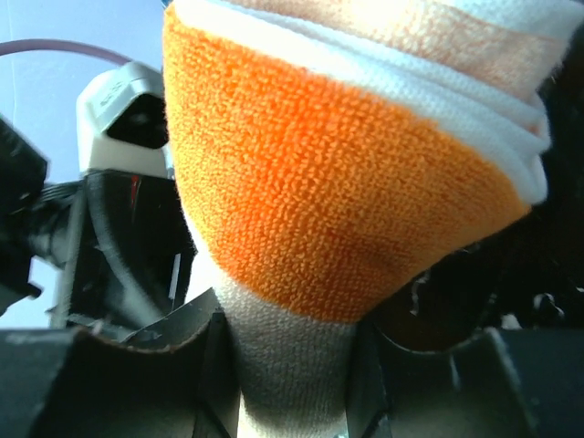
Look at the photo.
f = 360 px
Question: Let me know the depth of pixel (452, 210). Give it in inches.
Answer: 2.8 inches.

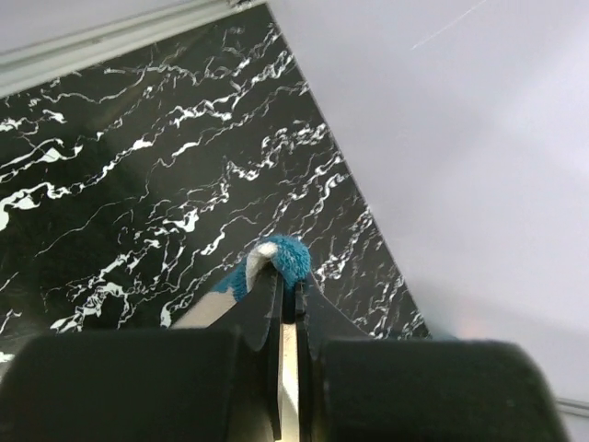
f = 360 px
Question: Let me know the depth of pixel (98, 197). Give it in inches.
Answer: 17.5 inches.

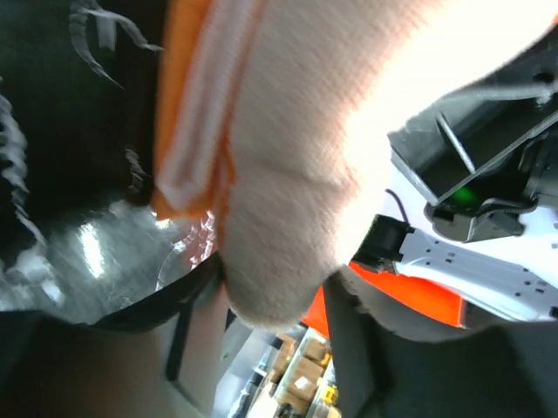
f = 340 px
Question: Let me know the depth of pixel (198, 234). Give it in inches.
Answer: 7.3 inches.

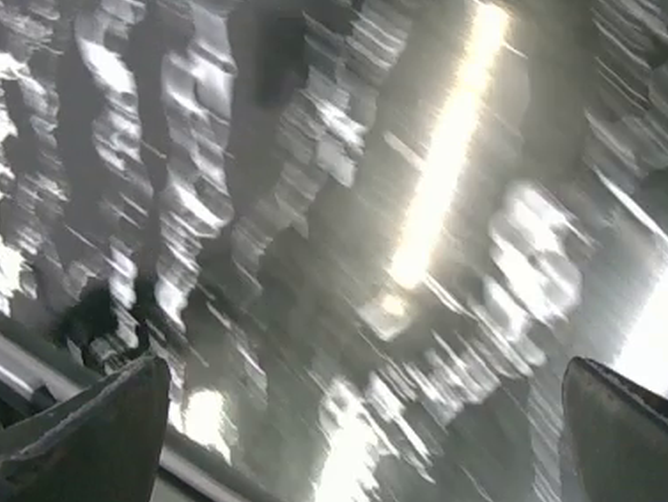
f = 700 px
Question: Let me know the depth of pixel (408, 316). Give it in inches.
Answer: 11.4 inches.

